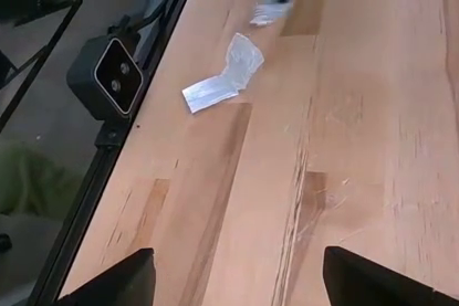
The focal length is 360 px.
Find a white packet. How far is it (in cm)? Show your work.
Position in the image: (220, 87)
Edges: (192, 112), (254, 45)
Size in the image = √((254 − 192)² + (112 − 45)²) = 91 px
True size ≈ 6.7 cm
Depth = focal length × true size ÷ size in the image = 360 × 6.7 ÷ 91 = 26.5 cm
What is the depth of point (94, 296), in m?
0.073
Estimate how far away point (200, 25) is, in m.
0.325
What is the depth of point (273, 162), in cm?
22.9
